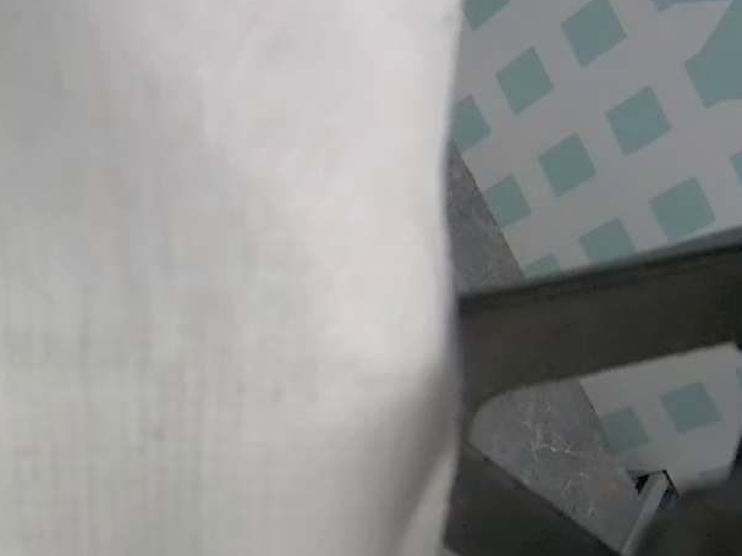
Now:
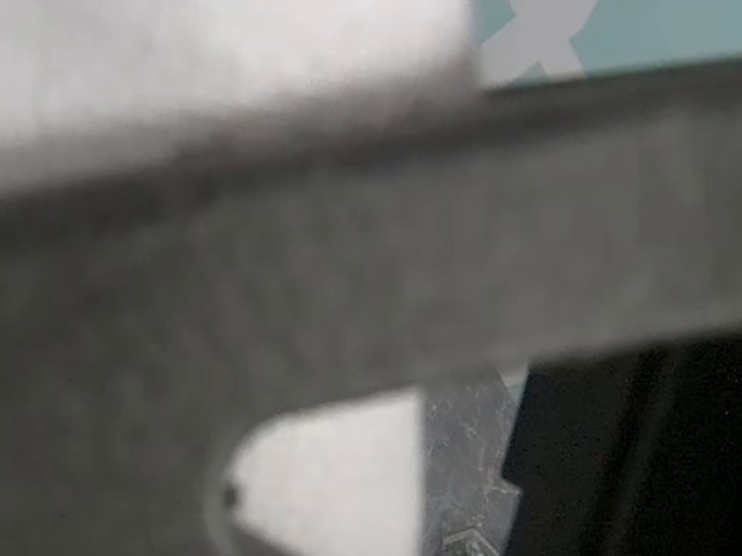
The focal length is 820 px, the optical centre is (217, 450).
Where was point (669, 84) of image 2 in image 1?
moved
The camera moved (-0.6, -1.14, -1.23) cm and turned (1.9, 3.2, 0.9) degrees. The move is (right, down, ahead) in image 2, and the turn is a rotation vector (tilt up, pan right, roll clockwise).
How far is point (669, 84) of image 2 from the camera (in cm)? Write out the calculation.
In image 1: it moved, so can't triangulate
Estimated depth ≈ 3.4 cm
